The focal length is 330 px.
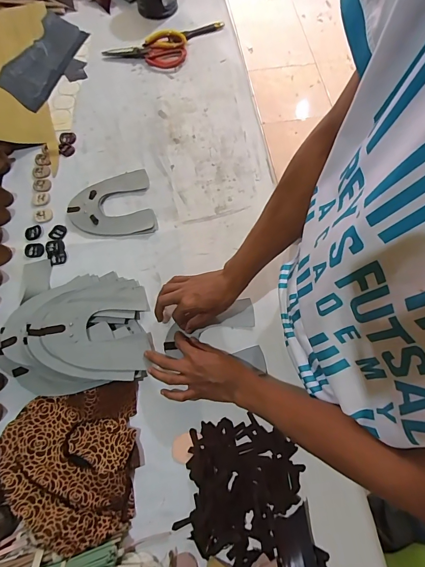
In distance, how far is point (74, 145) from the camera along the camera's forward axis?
749mm

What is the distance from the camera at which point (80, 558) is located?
43.3 centimetres

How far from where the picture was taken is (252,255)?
472 millimetres

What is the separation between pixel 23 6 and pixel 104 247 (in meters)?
0.775

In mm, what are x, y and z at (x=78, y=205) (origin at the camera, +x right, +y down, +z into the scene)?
(-276, -160, 677)

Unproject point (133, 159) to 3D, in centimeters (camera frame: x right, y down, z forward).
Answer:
(-17.4, -27.3, 72.9)

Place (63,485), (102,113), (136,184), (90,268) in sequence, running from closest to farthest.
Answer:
1. (63,485)
2. (90,268)
3. (136,184)
4. (102,113)

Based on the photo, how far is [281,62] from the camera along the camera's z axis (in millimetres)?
1979

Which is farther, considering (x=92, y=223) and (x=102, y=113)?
(x=102, y=113)

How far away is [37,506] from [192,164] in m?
0.665

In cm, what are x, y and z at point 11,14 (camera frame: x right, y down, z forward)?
(-53.0, -70.5, 86.6)

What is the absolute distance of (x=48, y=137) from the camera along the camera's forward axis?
2.489 ft

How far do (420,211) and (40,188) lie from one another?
72.4 cm

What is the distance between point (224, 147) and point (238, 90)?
7.72 inches

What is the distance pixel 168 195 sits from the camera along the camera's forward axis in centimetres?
69.9

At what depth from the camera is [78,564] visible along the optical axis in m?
0.428

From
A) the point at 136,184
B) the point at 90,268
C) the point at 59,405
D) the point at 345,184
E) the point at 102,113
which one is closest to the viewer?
the point at 345,184

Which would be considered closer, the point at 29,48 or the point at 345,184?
the point at 345,184

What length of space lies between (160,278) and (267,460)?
0.360m

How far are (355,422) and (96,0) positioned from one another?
120.7 centimetres

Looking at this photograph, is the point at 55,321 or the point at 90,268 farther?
the point at 90,268

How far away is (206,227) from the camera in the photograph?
0.669 m

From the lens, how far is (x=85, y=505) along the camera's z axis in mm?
474
